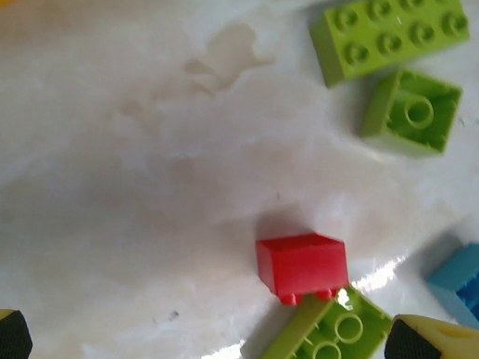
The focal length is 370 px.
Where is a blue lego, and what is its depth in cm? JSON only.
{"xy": [467, 285], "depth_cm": 17.4}
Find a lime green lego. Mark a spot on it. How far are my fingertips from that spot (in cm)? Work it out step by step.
Where the fingertips would meet: pixel (206, 331), depth ≈ 9.4 cm
Lime green lego: pixel (364, 36), depth ≈ 16.3 cm
Ahead = object depth - fingertip depth = 16.3 - 9.4 = 6.9 cm
Right of the fingertips ≈ 7.2 cm
Down from the fingertips ≈ -10.7 cm
Total distance = √(ahead² + right² + down²) = √(6.9² + 7.2² + (-10.7)²) = 14.6 cm
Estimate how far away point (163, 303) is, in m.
0.178
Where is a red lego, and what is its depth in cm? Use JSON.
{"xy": [300, 264], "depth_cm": 15.0}
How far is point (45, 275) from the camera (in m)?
0.173
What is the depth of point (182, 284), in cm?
17.8
